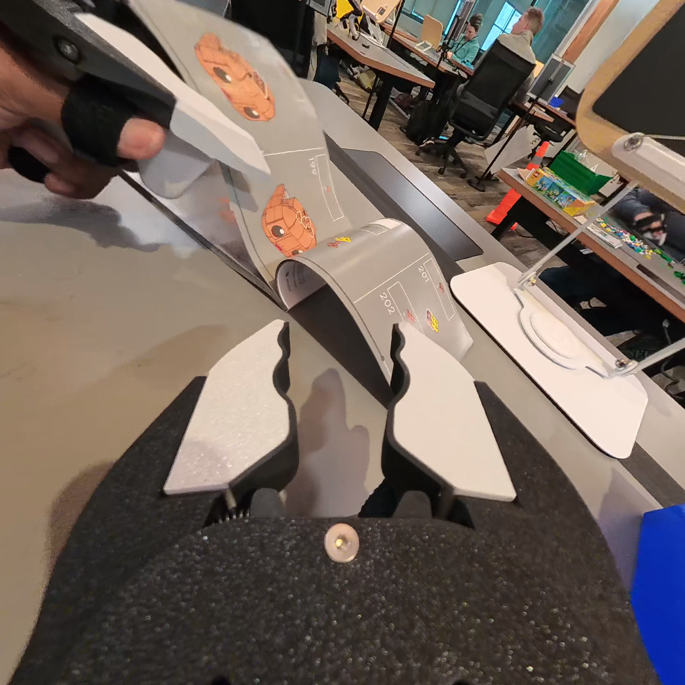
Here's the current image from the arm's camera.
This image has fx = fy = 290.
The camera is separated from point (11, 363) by 138mm.
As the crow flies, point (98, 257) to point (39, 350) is 73mm.
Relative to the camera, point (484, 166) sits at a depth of 4133mm.
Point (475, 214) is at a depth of 2916mm.
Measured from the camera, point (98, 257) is 188mm away.
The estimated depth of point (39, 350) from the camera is 145mm.
